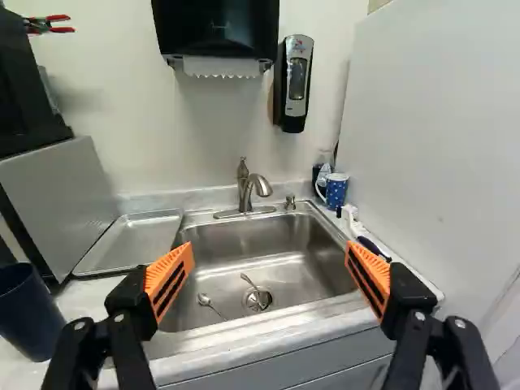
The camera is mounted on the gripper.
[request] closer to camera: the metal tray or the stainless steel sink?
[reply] the metal tray
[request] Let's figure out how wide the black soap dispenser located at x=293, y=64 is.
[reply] 12.5 cm
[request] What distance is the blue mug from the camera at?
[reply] 78.6 cm
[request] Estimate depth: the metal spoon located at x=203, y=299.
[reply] 67.3 cm
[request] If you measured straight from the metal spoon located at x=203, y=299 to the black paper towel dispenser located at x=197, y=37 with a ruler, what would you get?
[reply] 75.6 cm
